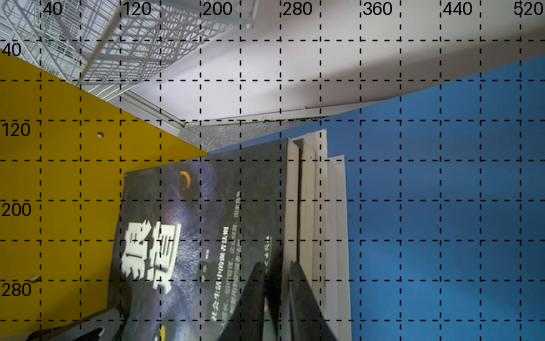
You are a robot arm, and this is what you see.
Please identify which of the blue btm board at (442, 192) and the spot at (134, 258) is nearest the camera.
Out of the blue btm board at (442, 192) and the spot at (134, 258), closest to the camera is the blue btm board at (442, 192).
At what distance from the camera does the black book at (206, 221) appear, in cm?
Along the camera's viewing axis, the black book at (206, 221) is 13.1 centimeters out.
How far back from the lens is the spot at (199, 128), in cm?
The spot at (199, 128) has a depth from the camera of 69.4 centimeters.
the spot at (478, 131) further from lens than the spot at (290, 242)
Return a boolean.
true
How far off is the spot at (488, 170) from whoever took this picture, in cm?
From where the picture was taken, the spot at (488, 170) is about 11.5 centimeters away.
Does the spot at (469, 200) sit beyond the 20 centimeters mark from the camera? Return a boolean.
false
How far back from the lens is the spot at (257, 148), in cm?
Looking through the camera, the spot at (257, 148) is about 12.1 centimeters away.
